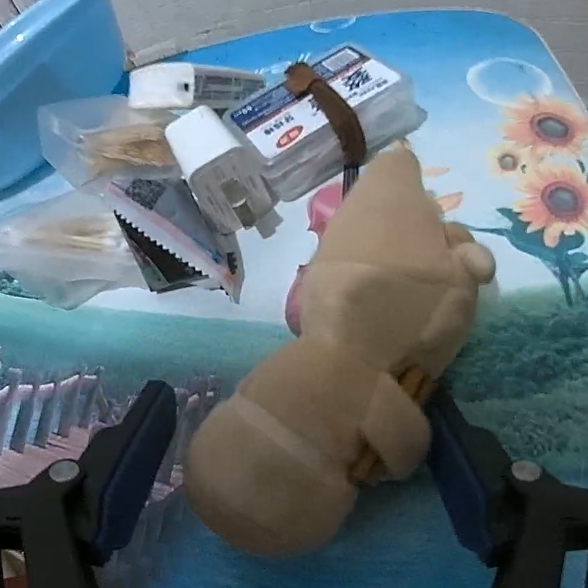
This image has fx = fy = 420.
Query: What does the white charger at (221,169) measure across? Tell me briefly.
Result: Roughly 2.9cm.
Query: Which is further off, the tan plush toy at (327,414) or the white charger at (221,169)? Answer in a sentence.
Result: That's the white charger.
